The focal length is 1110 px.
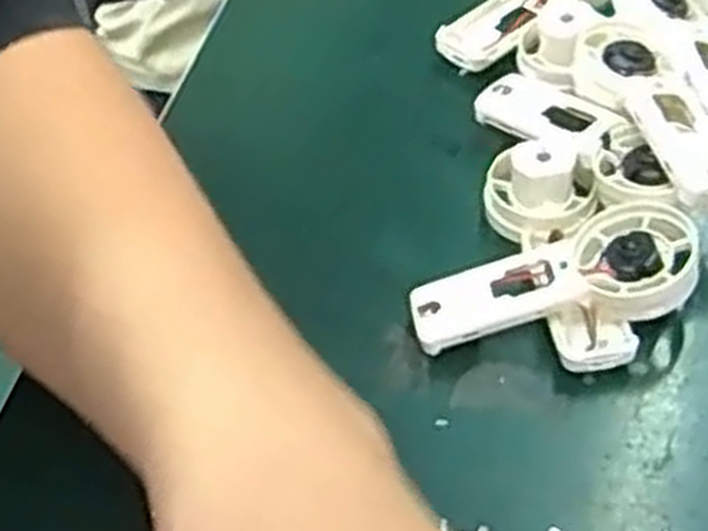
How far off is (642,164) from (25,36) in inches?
7.89

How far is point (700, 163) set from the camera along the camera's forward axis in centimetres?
35.8

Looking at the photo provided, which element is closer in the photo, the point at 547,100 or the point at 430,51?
the point at 547,100

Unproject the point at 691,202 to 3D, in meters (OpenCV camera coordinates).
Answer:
(0.108, -0.020, 0.353)

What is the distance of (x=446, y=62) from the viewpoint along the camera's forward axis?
0.448 meters

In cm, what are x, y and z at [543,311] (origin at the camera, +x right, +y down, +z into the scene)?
(6.0, 1.5, 35.3)

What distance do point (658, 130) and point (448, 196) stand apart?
7.9 cm

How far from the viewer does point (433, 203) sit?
1.335 ft

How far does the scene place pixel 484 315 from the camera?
35.5 cm

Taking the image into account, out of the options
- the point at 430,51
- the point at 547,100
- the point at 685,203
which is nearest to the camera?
the point at 685,203

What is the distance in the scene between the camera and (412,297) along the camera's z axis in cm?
36.7

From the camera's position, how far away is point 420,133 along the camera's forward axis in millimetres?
436

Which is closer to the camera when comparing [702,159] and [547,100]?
[702,159]

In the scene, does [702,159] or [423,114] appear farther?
[423,114]

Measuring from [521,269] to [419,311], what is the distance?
3.6 centimetres

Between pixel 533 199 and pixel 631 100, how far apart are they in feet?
0.159

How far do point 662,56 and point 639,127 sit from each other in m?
0.039

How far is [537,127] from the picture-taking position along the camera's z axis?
39.5 centimetres

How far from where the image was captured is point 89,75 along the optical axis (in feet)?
1.080

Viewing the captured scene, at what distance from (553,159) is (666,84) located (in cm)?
5.3

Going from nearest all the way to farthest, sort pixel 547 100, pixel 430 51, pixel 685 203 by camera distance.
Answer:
pixel 685 203, pixel 547 100, pixel 430 51

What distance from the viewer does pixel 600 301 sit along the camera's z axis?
34.9 centimetres

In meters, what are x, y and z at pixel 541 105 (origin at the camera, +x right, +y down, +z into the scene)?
(0.068, -0.058, 0.404)
